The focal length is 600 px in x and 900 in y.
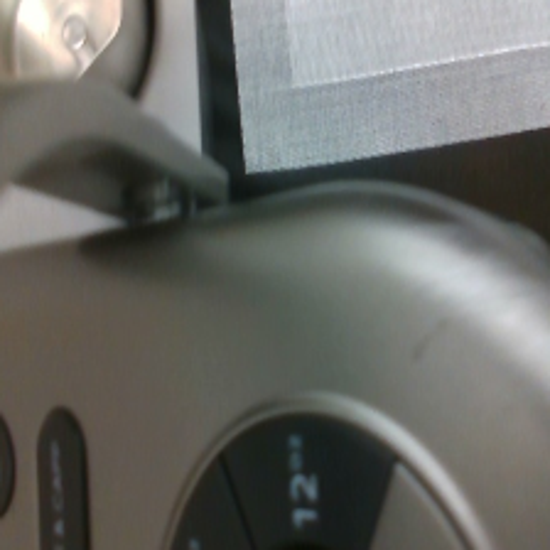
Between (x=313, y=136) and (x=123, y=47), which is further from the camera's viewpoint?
(x=313, y=136)

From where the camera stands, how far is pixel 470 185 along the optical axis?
1.492 feet

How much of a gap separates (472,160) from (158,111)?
25.2 centimetres

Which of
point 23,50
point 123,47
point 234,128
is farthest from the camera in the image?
point 234,128

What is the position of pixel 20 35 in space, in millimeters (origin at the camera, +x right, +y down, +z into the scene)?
(-151, -92, 350)

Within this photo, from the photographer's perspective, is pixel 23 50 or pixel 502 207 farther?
pixel 502 207

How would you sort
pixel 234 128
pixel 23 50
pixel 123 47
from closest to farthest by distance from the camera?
1. pixel 123 47
2. pixel 23 50
3. pixel 234 128

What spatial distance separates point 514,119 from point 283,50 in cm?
17.7

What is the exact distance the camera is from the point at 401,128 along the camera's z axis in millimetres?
455

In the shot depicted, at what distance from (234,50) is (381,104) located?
11.4 centimetres

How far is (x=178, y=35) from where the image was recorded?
1.031ft

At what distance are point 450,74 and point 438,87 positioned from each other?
0.45 inches

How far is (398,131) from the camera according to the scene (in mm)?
455

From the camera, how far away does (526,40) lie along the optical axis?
46.3 centimetres

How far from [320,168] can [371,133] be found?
43mm

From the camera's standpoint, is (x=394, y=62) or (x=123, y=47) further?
(x=394, y=62)

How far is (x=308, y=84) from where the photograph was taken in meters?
0.454

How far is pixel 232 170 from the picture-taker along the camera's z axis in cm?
44.4

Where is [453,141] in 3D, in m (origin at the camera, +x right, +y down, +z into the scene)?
(0.127, -0.068, 0.456)

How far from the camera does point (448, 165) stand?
0.455 meters

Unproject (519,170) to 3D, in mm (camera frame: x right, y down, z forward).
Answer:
(177, -53, 457)

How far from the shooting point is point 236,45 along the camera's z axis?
0.452m
